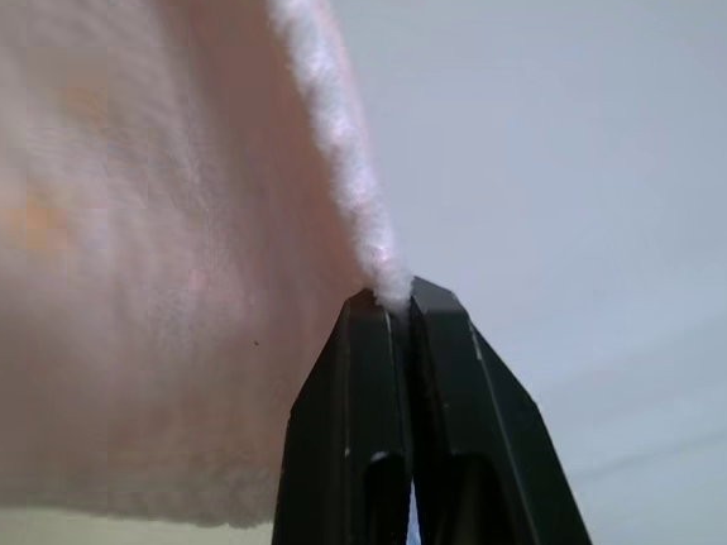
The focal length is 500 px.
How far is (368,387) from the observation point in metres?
0.07

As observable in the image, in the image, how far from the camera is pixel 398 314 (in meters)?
0.08

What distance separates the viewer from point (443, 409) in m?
0.06

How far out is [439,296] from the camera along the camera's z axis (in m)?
0.08

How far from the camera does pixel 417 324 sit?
7.7 centimetres

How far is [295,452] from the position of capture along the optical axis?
6.4 centimetres

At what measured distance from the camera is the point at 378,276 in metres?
0.08

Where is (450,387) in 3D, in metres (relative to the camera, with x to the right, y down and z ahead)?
(0.011, 0.015, 0.067)

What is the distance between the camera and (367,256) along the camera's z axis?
3.40 inches

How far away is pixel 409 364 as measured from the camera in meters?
0.08
